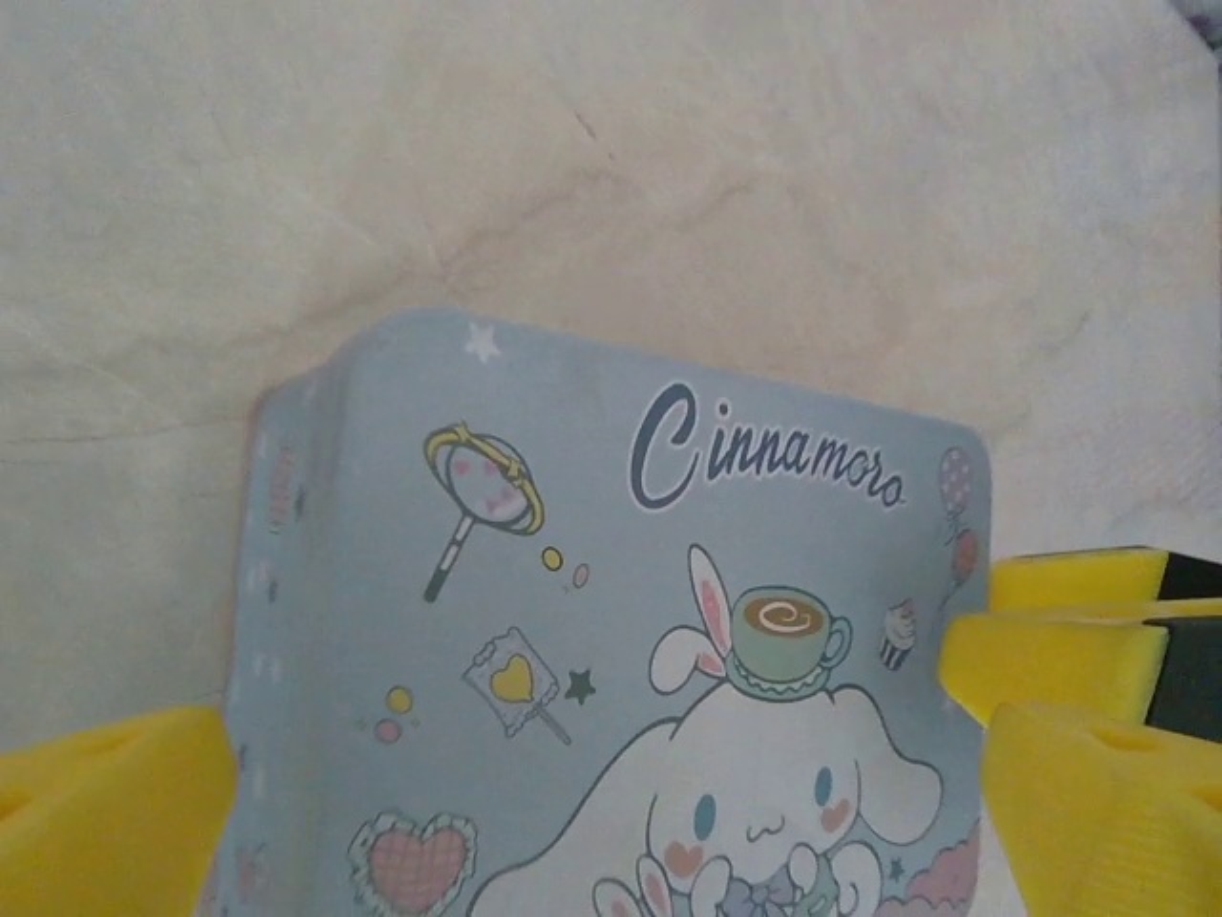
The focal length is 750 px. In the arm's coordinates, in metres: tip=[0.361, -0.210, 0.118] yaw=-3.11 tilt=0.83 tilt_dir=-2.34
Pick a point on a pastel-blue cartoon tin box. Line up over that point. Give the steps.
Pastel-blue cartoon tin box: at (596, 612)
Spot straight below the gripper: (502, 706)
Error right in the image ≈ 0.017 m
Error up in the image ≈ 0.012 m
Image right, in the arm's axes = (cos(yaw), sin(yaw)) = (cos(-3.11), sin(-3.11)) = (-1.000, -0.032)
Image up, in the arm's axes = (-sin(yaw), cos(yaw)) = (0.032, -1.000)
Move = error right × image right + error up × image up = 0.017 × (-1.000, -0.032) + 0.012 × (0.032, -1.000) = (-0.017, -0.013) m
New position = tip + move = (0.361, -0.210) + (-0.017, -0.013) = (0.344, -0.223) m
Length of the move = √((-0.017)² + (-0.013)²) = 0.021 m
Lined up before moving (within 0.02 m)? 0.021 ≥ 0.02, so no
